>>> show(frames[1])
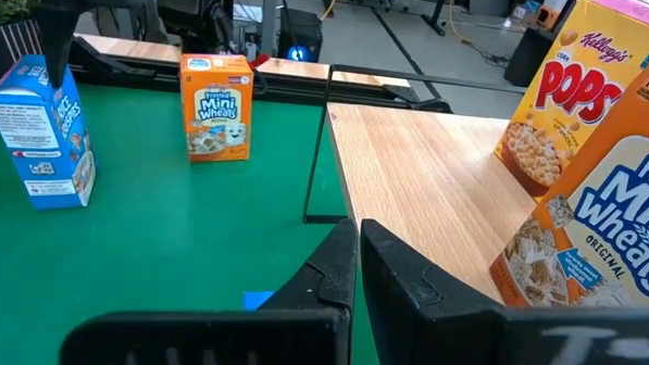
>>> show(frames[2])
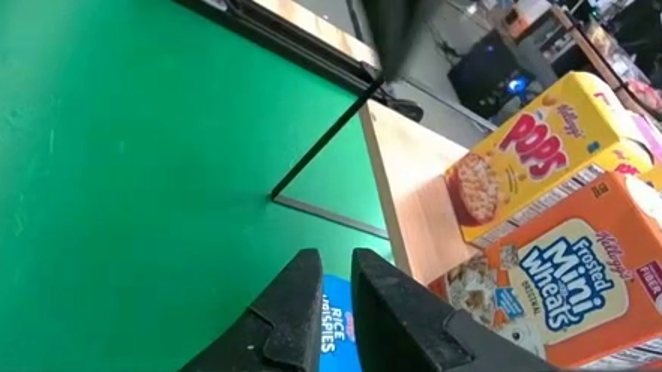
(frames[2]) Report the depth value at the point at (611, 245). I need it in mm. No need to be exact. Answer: 223
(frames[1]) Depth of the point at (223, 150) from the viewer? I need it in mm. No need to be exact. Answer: 431
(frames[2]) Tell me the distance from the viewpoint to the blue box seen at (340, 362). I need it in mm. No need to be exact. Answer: 255
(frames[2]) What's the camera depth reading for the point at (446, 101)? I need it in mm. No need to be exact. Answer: 3424
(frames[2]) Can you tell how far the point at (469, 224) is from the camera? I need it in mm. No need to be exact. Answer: 366
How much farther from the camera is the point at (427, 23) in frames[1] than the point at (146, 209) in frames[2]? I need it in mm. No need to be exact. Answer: 4040
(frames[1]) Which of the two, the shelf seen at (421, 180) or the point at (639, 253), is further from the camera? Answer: shelf seen at (421, 180)
